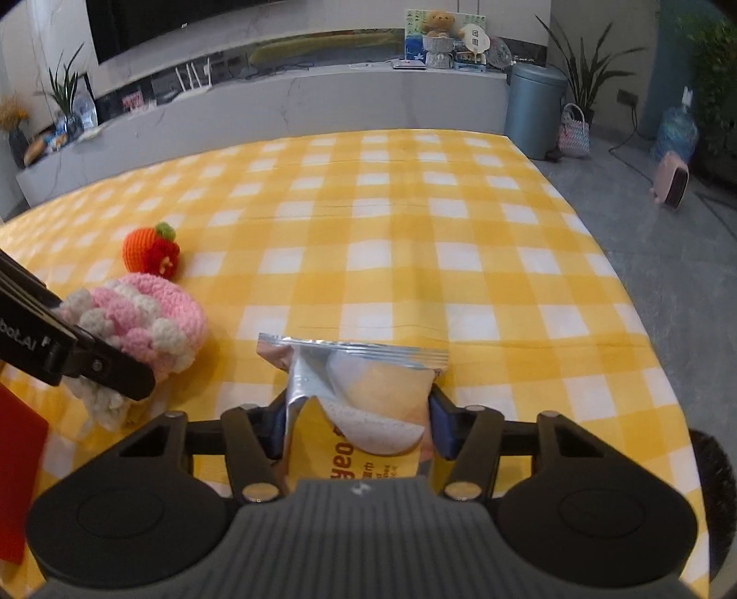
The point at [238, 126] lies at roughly 133.3 centimeters from the camera.
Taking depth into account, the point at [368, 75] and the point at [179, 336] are 141.9 centimeters apart.
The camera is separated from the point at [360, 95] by 124.1 centimeters.
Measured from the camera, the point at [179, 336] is 15.1 centimeters away.
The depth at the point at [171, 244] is 22.1 centimeters.
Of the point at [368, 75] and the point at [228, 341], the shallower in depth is the point at [228, 341].
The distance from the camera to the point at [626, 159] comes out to 128.7 centimeters.
